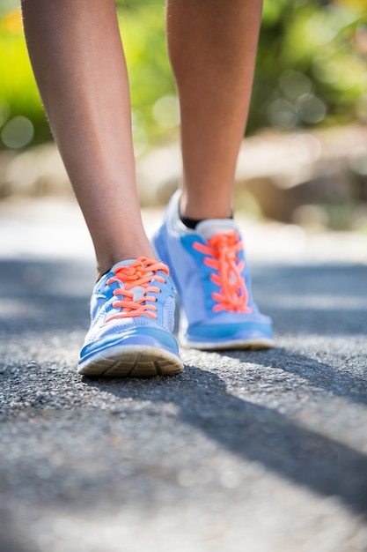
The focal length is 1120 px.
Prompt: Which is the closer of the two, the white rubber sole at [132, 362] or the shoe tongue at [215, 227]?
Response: white rubber sole

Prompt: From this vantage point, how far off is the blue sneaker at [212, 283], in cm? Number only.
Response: 123.5

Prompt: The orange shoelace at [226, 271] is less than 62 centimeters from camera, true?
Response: No.

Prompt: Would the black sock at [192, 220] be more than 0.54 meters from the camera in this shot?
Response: Yes.

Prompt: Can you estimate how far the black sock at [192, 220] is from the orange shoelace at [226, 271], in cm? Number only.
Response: 7.9

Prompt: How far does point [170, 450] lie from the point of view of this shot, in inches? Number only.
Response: 34.8

